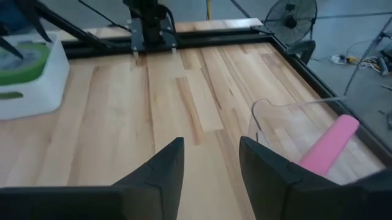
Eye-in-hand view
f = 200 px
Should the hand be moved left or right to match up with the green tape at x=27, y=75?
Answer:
left
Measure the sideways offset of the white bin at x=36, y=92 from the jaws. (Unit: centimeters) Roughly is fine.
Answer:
30 left
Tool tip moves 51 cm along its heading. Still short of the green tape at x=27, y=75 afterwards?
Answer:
Nope.
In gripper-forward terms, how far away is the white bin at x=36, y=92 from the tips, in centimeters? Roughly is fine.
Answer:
25
